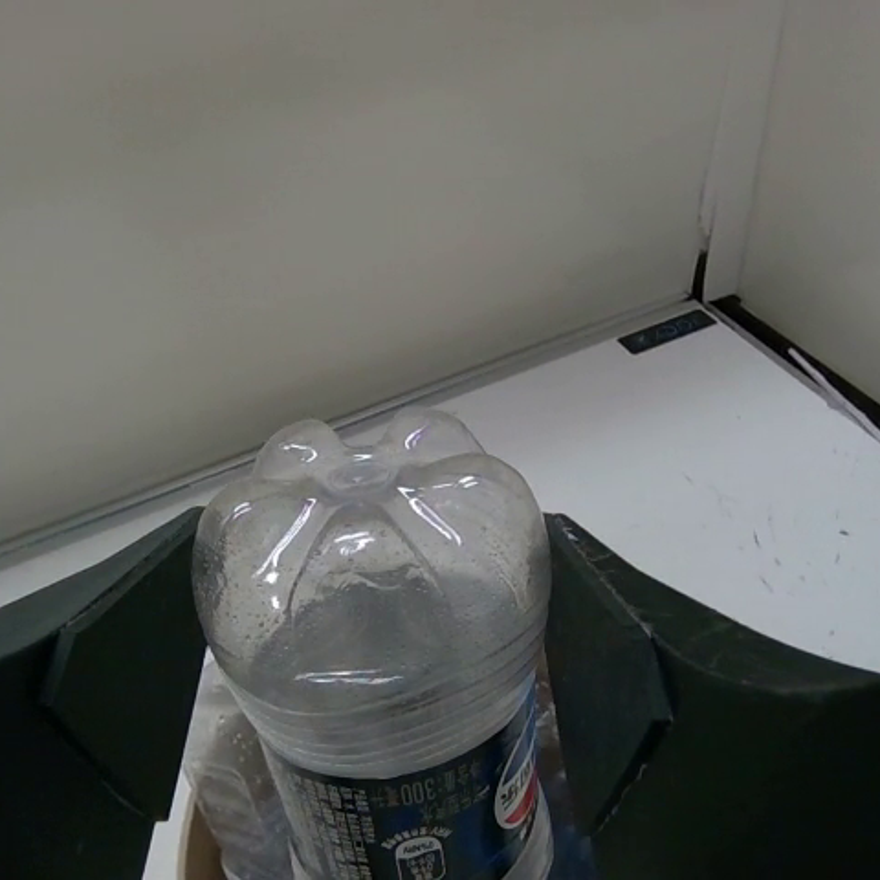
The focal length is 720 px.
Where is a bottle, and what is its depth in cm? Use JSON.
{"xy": [373, 578], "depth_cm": 11.7}
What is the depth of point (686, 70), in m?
0.67
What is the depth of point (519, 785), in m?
0.14
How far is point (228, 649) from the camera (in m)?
0.12
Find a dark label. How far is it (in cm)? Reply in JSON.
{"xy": [455, 820], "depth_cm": 12.8}
